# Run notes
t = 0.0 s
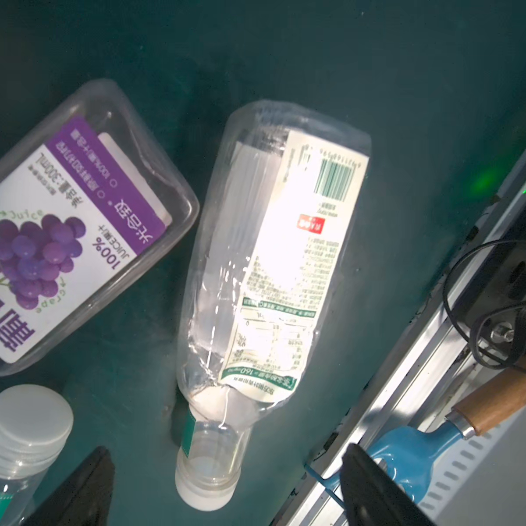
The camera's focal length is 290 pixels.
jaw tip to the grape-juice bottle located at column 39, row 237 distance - 11 centimeters
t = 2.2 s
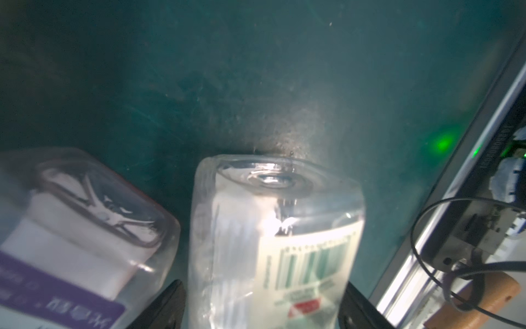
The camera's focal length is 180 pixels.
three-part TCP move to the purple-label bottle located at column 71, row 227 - left: 6 centimeters; up: 5 centimeters; back: 1 centimeter
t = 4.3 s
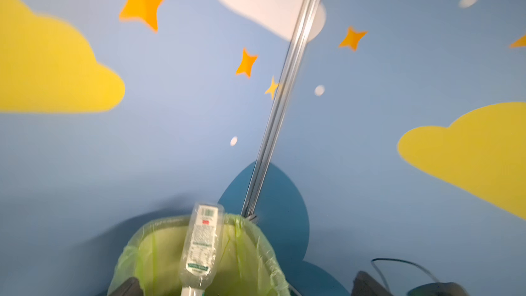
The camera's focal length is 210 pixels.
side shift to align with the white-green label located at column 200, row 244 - left: 7 centimeters
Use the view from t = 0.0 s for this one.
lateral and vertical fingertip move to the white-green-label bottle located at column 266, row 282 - right: 2 centimeters; up: 3 centimeters
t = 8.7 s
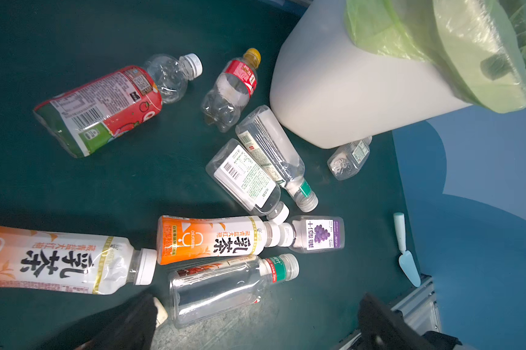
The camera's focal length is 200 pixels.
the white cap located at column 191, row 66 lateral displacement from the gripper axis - left: 9 centimeters
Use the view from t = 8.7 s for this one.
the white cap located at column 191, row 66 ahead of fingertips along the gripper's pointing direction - 29 centimeters
